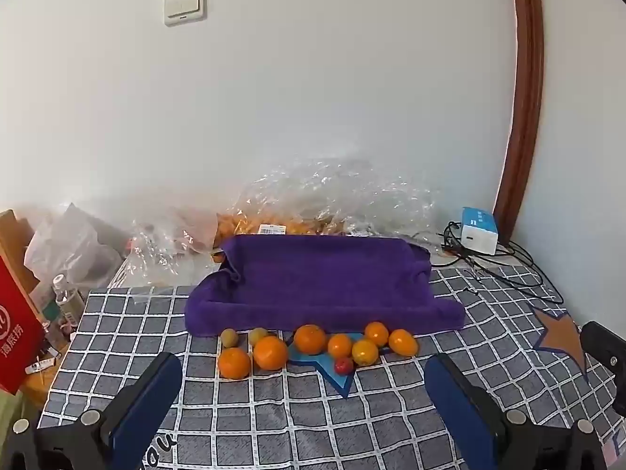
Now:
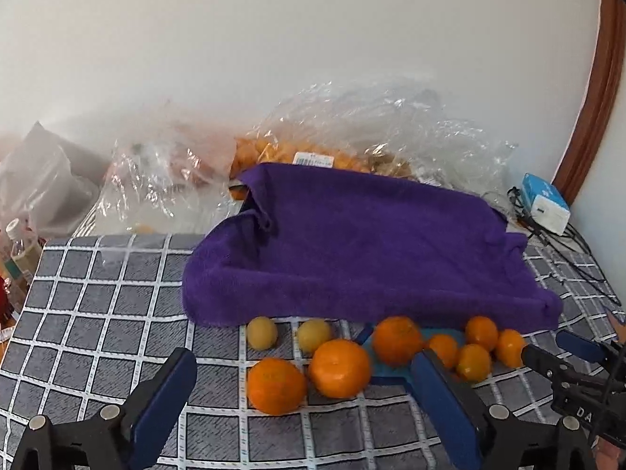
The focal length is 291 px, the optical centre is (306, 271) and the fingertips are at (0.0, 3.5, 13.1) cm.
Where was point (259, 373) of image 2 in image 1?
[223, 355]
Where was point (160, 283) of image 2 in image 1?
[171, 315]
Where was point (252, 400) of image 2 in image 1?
[222, 373]
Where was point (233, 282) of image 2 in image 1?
[214, 310]
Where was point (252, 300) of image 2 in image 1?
[223, 320]
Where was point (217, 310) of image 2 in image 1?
[205, 327]
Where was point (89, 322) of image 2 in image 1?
[126, 338]
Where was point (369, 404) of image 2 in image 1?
[290, 375]
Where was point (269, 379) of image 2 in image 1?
[228, 357]
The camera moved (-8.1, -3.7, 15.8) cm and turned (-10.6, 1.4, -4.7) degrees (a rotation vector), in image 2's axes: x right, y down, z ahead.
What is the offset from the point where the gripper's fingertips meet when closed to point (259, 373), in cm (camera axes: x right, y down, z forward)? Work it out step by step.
Match in image 1: (223, 355)
Lens distortion: small
With the camera's turn undone = (223, 355) rotated by (10.6, -1.4, 4.7) degrees = (214, 292)
Shift in y = 292 - 373 = -81 px
Pixels from centre = 292 - 271 = 21 px
Depth = (focal length * move down - pixels from centre * move ahead) / shift = (291 * (-3.7) - 21 * 15.8) / (-81) = (-1076.7 - 331.8) / (-81) = -1408.5 / (-81) = 17.4 cm
Right of the camera: about -3.0 cm
Down from the camera: about 6.5 cm
From the fingertips = (right, down, depth) - fingertips = (-3.0, 6.5, 17.4) - (0.0, 3.5, 13.1) = (-3.0, 3.0, 4.3) cm
If I closed now, would that point be between the fingertips? no
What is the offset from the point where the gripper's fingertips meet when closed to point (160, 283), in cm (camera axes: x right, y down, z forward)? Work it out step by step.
Match in image 1: (171, 315)
Lens distortion: too large to triangulate
Depth by eye: about 25.0 cm
Right of the camera: about -13.8 cm
Down from the camera: about 1.2 cm
From the fingertips = (right, down, depth) - fingertips = (-13.8, 1.2, 25.0) - (0.0, 3.5, 13.1) = (-13.8, -2.3, 11.9) cm
If I closed now, would that point be between the fingertips? no
